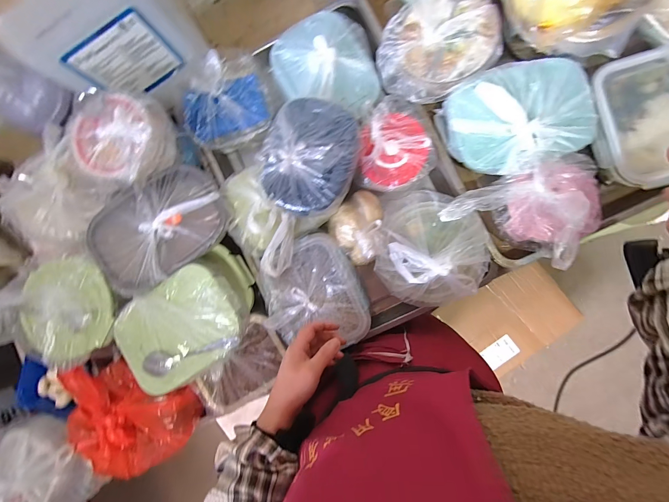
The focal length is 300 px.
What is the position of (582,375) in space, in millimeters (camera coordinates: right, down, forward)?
(882, 443, 1082)

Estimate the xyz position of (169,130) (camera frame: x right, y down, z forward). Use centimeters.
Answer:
(-27.3, -20.0, 50.5)

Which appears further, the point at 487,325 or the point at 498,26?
the point at 487,325

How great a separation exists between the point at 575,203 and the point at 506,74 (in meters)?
0.226

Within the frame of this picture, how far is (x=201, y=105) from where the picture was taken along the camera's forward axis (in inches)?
21.39

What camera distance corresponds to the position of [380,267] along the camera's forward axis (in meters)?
0.503

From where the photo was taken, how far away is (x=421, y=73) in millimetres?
481

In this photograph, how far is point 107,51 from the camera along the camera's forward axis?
46.2 centimetres

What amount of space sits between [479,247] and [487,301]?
2.150ft

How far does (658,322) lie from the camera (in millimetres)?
318

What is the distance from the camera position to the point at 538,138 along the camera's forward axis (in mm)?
458

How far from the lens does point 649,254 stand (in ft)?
1.162

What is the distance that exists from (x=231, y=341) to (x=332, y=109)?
0.381m

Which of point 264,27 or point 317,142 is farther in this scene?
point 264,27

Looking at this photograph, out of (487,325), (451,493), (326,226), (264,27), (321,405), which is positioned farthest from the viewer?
(487,325)

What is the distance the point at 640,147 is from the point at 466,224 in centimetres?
28.1

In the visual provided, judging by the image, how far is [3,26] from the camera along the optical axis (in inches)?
15.11

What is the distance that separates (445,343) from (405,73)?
451 millimetres

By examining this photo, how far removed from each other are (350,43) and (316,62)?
2.61 inches

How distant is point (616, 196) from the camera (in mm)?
513

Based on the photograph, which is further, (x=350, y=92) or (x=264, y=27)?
(x=264, y=27)

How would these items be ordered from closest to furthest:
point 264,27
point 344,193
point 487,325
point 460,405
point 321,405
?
point 460,405, point 321,405, point 344,193, point 264,27, point 487,325

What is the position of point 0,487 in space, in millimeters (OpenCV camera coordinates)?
(-518, 365, 471)
